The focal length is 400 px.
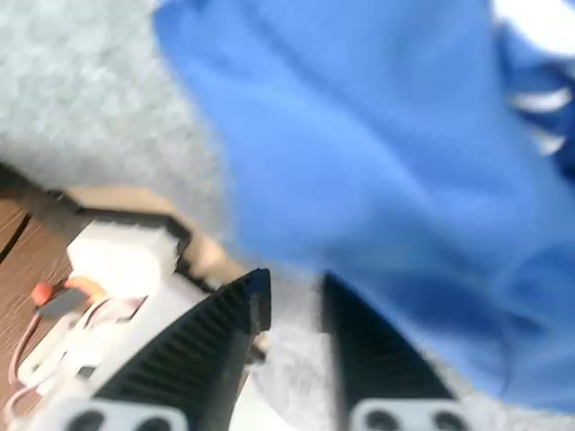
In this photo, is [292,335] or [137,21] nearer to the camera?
[137,21]

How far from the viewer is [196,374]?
0.287 feet

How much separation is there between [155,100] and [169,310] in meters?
0.101

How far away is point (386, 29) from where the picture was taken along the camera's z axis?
0.090 metres

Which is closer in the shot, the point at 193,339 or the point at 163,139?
the point at 193,339

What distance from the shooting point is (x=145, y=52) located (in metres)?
0.122

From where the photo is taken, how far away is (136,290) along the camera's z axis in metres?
0.202

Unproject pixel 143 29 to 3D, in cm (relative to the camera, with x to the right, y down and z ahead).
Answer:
(-4.4, -5.4, 11.7)

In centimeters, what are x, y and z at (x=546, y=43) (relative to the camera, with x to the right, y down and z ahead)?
(5.2, -3.6, 8.4)

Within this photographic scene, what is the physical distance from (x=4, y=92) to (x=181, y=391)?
0.143 metres

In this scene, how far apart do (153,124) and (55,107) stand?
4.3cm

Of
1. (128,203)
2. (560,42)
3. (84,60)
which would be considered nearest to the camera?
(560,42)

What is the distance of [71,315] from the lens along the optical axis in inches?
8.76

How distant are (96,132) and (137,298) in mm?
89

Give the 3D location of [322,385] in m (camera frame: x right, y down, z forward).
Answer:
(0.016, 0.100, 0.240)

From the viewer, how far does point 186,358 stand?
9.1 cm

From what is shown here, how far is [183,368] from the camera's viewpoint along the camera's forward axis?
8.9 centimetres

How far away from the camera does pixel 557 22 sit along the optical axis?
81 mm

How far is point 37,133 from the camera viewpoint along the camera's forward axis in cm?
16.9

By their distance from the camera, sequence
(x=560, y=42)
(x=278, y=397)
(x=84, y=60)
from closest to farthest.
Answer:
(x=560, y=42)
(x=84, y=60)
(x=278, y=397)

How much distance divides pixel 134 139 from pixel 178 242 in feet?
0.181

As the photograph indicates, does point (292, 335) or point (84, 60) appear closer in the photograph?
point (84, 60)

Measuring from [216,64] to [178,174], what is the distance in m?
0.059
